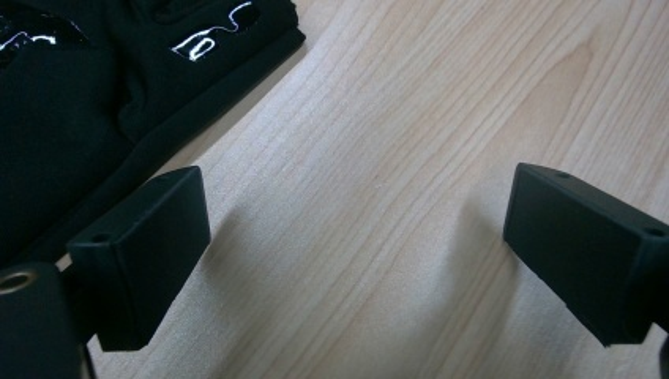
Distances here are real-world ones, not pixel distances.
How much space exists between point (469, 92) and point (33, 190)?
5.26 inches

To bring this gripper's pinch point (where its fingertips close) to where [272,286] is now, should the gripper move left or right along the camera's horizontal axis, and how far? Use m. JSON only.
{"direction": "left", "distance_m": 0.028}

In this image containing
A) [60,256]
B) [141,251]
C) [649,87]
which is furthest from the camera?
[649,87]

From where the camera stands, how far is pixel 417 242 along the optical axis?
101mm

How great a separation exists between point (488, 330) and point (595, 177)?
0.197ft

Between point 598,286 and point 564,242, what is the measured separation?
0.41 inches

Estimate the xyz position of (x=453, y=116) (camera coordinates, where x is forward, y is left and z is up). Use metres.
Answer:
(0.114, -0.040, 0.025)

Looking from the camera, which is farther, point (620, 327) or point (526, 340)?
point (526, 340)

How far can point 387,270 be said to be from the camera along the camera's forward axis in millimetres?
98

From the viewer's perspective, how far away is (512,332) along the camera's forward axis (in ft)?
0.303

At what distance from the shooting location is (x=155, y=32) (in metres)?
0.109

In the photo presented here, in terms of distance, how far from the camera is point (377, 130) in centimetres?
11.3

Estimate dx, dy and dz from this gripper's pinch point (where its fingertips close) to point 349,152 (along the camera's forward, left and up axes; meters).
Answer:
(-0.001, 0.005, 0.014)

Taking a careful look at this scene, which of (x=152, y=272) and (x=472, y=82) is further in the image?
(x=472, y=82)

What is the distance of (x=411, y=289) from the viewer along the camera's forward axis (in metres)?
0.096

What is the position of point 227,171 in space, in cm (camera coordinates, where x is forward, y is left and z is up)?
(10.8, 3.4, 0.6)

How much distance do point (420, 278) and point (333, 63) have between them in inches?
3.08

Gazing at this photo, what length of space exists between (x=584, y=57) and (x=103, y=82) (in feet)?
0.537

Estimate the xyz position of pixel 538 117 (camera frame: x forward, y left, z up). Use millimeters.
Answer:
(114, -68, 24)

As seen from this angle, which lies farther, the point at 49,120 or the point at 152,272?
the point at 49,120

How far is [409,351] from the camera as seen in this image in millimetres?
91

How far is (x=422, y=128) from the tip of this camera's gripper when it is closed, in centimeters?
2.9

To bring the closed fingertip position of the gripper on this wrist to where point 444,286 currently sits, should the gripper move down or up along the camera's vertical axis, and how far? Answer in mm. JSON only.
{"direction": "down", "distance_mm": 25}

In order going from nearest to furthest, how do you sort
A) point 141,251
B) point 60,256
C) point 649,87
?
point 141,251
point 60,256
point 649,87

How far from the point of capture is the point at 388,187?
0.106 m

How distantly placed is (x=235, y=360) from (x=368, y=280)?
41mm

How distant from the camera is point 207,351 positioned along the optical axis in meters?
0.091
